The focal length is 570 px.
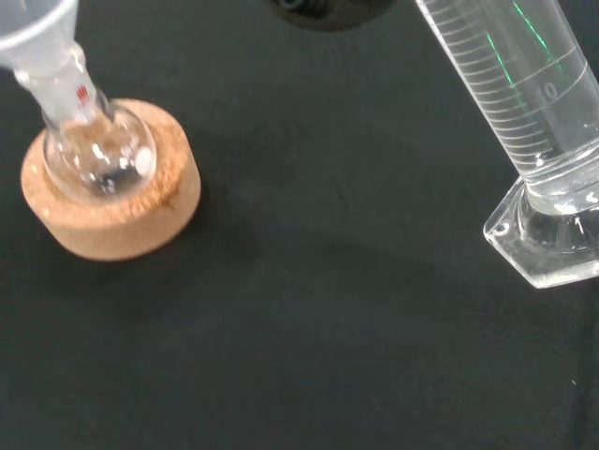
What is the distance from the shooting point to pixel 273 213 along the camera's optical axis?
0.29 m

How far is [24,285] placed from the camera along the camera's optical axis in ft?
0.90

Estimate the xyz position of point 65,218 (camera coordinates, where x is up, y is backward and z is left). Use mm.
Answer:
(3, -255, 105)

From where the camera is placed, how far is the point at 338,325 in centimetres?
25.6

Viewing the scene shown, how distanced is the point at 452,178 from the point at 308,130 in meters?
0.08

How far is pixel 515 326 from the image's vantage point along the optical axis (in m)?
0.25

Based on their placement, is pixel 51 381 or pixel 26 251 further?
pixel 26 251

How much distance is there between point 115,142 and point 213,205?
0.06 m

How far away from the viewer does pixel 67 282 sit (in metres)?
0.27

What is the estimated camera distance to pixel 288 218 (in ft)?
0.94

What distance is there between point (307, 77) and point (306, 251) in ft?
0.39

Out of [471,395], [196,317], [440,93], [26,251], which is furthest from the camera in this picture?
[440,93]

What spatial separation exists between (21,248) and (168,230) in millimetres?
75

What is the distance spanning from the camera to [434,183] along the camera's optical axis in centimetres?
29.5

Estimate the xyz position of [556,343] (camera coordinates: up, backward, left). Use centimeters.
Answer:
(-5.0, -24.7, -10.9)

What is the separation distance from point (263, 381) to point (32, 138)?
7.65 inches

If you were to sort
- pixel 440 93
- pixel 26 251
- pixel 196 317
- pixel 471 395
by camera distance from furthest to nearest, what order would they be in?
pixel 440 93 > pixel 26 251 > pixel 196 317 > pixel 471 395

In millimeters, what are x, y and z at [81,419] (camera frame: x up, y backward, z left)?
(-80, -239, 91)

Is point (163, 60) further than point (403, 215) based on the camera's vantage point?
Yes

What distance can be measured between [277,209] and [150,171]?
2.58 inches

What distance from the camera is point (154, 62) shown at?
0.35 metres

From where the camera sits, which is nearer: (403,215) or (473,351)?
(473,351)

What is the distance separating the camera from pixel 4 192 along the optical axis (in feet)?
1.00
